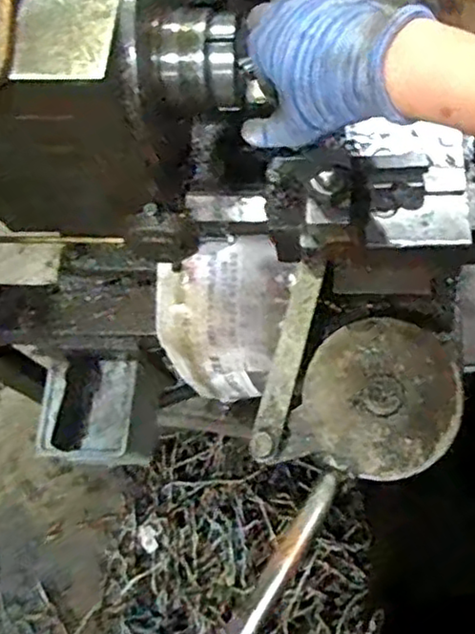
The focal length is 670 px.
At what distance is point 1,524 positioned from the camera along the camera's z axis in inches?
55.48

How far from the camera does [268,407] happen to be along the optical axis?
43.5 centimetres

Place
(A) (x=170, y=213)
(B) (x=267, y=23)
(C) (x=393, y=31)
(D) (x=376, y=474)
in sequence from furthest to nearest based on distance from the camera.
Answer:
(A) (x=170, y=213) > (D) (x=376, y=474) > (B) (x=267, y=23) > (C) (x=393, y=31)

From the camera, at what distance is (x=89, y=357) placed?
2.303ft

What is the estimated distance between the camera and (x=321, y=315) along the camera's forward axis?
47.4cm

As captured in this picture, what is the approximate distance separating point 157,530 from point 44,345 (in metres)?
0.666

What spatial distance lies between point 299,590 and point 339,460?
0.813 m

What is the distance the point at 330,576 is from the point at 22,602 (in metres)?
0.558

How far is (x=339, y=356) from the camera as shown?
0.441 m

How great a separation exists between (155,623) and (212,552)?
0.156m

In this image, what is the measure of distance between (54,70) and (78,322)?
33.0 cm

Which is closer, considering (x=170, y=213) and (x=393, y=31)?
(x=393, y=31)

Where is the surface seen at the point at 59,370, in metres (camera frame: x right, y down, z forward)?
(-0.174, 0.050, 0.705)

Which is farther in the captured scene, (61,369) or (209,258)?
(61,369)

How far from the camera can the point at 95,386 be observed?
701mm

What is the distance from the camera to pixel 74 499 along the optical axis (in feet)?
4.628

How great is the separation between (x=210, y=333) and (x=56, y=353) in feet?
0.539

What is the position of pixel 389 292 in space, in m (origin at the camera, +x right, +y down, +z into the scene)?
(0.108, -0.017, 0.468)

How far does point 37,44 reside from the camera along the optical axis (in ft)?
1.318

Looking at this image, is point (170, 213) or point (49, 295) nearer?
point (170, 213)

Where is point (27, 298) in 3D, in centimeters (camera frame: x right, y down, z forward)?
(-20.5, -2.1, 69.6)

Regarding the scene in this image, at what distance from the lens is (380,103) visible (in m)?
0.332

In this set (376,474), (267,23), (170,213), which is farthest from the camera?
(170,213)
